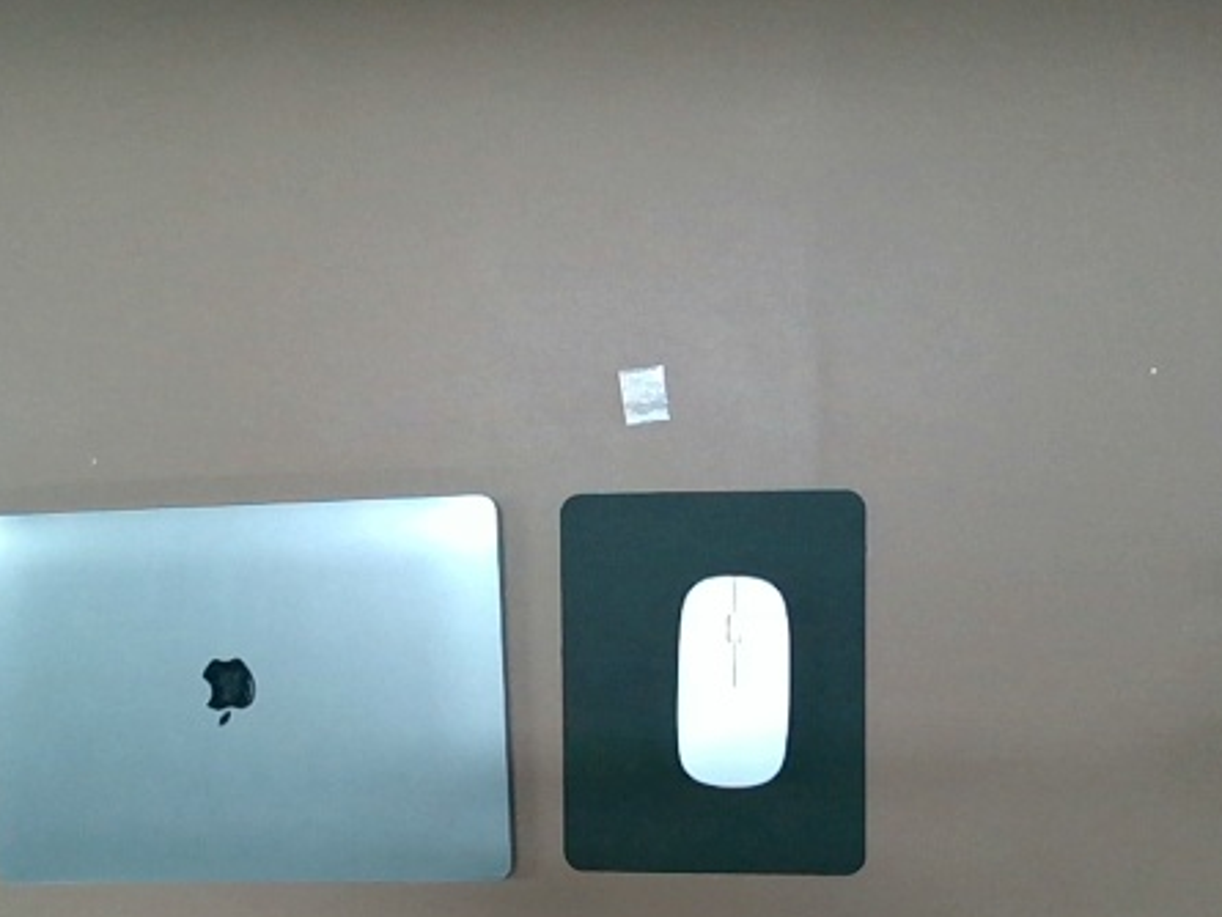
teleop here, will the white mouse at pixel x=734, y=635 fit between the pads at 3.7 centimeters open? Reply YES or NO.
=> NO
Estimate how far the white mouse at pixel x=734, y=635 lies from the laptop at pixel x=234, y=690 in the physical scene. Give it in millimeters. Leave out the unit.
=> 278
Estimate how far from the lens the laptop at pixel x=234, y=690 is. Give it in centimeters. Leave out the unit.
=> 59.2
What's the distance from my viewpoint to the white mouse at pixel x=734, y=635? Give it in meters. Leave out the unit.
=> 0.573
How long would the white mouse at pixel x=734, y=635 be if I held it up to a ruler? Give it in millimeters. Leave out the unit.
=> 113
